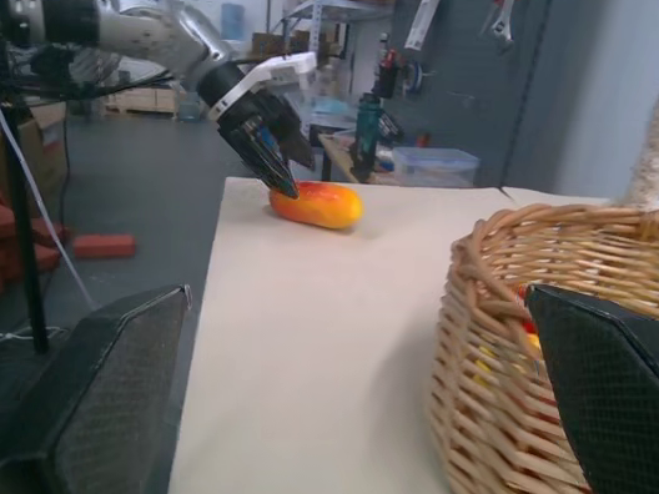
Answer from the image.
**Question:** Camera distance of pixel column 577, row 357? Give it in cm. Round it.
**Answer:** 8 cm

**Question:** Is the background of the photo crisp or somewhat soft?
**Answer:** The background looks somewhat soft and lacks fine detail.

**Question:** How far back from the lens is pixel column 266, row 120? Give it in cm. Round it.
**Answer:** 46 cm

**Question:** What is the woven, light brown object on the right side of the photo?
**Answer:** It is a wicker basket.

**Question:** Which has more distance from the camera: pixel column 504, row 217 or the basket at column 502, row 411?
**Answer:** pixel column 504, row 217

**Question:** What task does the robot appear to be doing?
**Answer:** Handling produce at a table

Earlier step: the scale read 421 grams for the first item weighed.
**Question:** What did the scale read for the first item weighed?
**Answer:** 421 grams

